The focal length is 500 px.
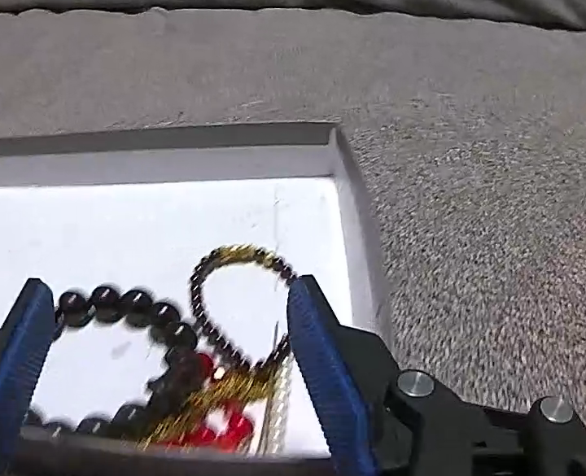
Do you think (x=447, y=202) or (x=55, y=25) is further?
(x=55, y=25)

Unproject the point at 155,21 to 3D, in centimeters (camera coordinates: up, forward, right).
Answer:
(27.6, 58.1, -16.9)

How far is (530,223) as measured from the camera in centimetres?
25.6

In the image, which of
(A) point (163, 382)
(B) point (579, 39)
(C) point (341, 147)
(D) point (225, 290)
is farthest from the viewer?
(B) point (579, 39)

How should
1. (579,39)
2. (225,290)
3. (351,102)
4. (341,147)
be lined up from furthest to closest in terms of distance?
(579,39) > (351,102) > (341,147) > (225,290)

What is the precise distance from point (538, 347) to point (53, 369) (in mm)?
200

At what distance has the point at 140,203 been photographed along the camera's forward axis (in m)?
0.28

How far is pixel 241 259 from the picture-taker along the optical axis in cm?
23.6

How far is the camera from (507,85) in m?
0.40

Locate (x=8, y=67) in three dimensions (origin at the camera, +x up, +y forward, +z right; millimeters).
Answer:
(192, 483, -321)

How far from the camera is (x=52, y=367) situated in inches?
7.27

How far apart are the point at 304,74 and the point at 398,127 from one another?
0.399 ft

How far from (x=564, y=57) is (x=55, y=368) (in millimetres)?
524

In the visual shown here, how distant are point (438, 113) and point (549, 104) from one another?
4.20 inches

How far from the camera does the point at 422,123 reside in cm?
34.9

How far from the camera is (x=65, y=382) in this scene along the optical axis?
180 mm

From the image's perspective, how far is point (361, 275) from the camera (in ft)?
0.69

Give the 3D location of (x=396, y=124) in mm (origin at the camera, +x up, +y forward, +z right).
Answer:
(78, 349, 76)

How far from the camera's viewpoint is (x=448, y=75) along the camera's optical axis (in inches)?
16.38

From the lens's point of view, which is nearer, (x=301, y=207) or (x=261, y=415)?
(x=261, y=415)

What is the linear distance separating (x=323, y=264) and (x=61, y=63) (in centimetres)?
41.2

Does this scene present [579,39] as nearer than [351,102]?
No

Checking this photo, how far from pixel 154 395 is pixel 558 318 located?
17.2 cm
